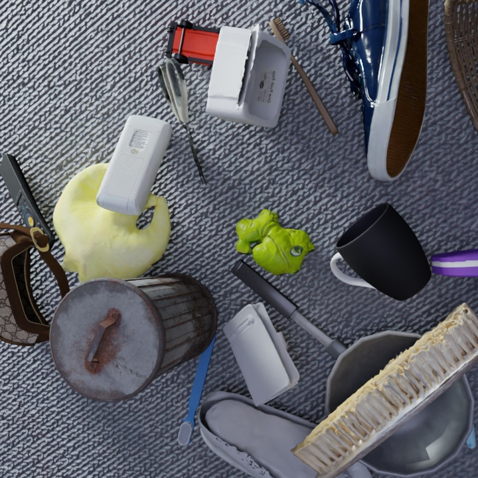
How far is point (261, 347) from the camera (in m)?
0.76
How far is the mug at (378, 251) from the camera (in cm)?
74.0
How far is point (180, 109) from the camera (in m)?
0.77
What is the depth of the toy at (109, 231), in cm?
80.5
